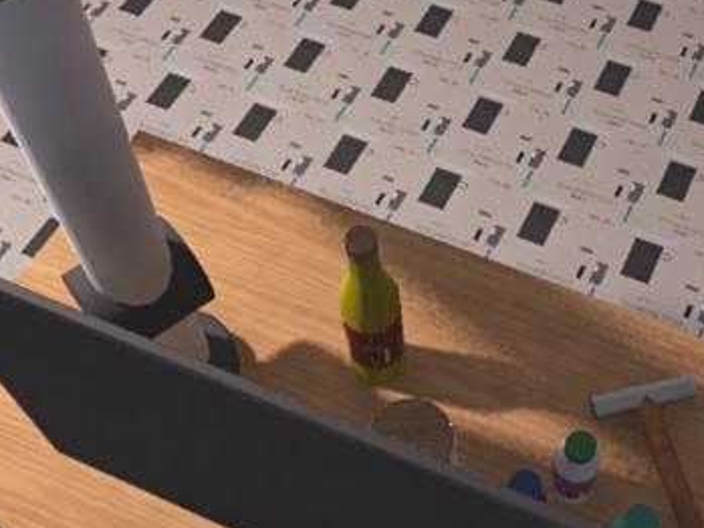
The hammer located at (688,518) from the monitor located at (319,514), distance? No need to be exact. 17in
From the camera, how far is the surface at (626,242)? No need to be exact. 87in
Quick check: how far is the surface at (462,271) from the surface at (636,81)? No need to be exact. 59in
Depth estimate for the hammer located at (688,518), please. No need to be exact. 38in
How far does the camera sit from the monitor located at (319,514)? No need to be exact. 28in
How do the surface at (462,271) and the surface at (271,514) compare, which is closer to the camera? the surface at (271,514)
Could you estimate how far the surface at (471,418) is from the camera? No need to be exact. 42in
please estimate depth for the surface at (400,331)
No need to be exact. 41in
